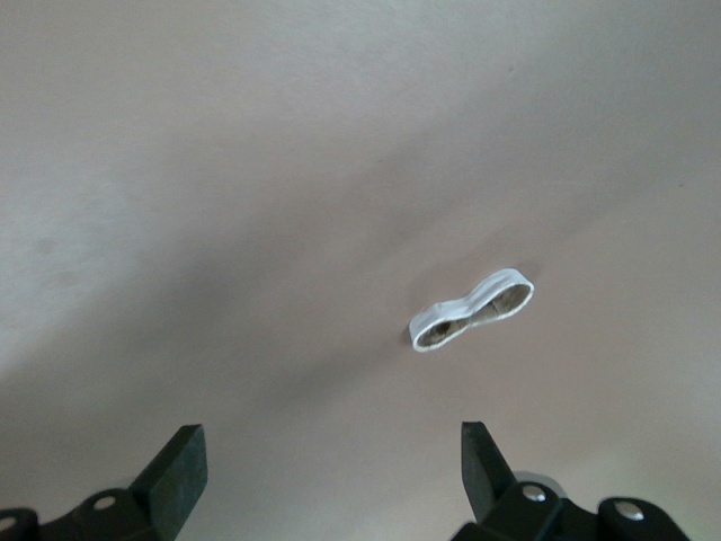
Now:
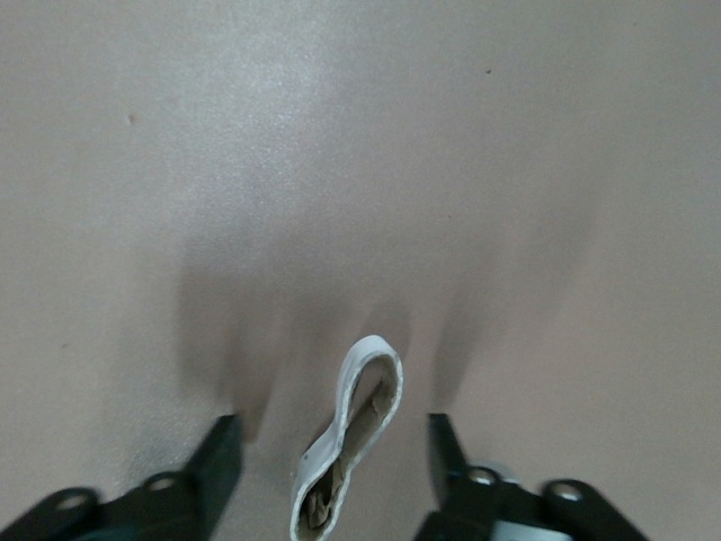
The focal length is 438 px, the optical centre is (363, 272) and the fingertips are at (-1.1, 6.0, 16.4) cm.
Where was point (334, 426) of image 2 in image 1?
[469, 300]
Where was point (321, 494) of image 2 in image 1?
[439, 328]
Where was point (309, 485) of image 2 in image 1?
[443, 320]
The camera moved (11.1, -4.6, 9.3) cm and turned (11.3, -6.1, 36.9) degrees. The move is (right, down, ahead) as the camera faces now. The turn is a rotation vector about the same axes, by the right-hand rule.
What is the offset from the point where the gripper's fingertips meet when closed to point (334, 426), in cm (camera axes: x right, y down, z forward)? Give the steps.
In image 1: (469, 300)
Lens distortion: small
With the camera's turn undone = (469, 300) rotated by (-11.3, 6.1, -36.9) degrees = (542, 296)
Shift in x = 542 - 334 = 208 px
Pixels from centre = 542 - 363 = 179 px
Depth = (focal length * move right - pixels from centre * move ahead) / shift = (438 * 11.1 - 179 * 9.3) / 208 = (4861.8 - 1664.7) / 208 = 3197.1 / 208 = 15.4 cm
Right of the camera = (x - centre x) * depth / focal length = (334 - 363) * 15.4 / 438 = -1.0 cm
Down from the camera = (y - centre y) * depth / focal length = (426 - 272) * 15.4 / 438 = 5.4 cm
From the fingertips = (right, down, depth) - fingertips = (-1.0, 5.4, 15.4) - (-1.1, 6.0, 16.4) = (0.1, -0.6, -1.0) cm
Between the fingers? yes
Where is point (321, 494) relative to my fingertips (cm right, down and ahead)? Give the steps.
In image 1: (439, 328)
Lens distortion: small
With the camera's turn undone = (439, 328) rotated by (-11.3, 6.1, -36.9) degrees = (536, 339)
Shift in x = 536 - 321 = 215 px
Pixels from centre = 536 - 363 = 173 px
Depth = (focal length * move right - pixels from centre * move ahead) / shift = (438 * 11.1 - 173 * 9.3) / 215 = (4861.8 - 1608.9) / 215 = 3252.9 / 215 = 15.1 cm
Right of the camera = (x - centre x) * depth / focal length = (321 - 363) * 15.1 / 438 = -1.4 cm
Down from the camera = (y - centre y) * depth / focal length = (494 - 272) * 15.1 / 438 = 7.7 cm
From the fingertips = (right, down, depth) - fingertips = (-1.4, 7.7, 15.1) - (-1.1, 6.0, 16.4) = (-0.3, 1.7, -1.3) cm
Between the fingers? maybe
